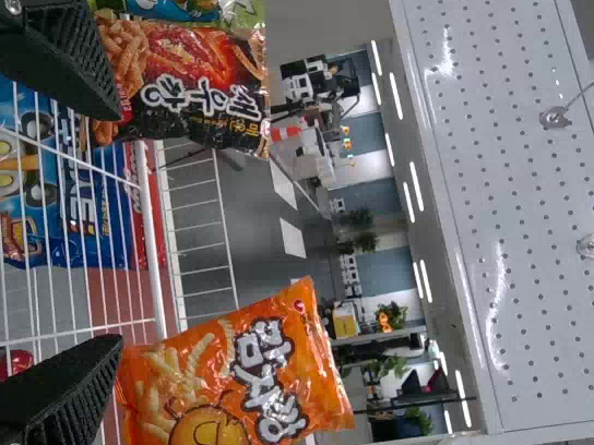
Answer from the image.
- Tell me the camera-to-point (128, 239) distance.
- 562 mm
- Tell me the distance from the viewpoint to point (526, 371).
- 450 mm
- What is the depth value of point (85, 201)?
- 507 mm
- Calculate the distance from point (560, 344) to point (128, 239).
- 521 mm
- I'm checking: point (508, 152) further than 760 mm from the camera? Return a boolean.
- false
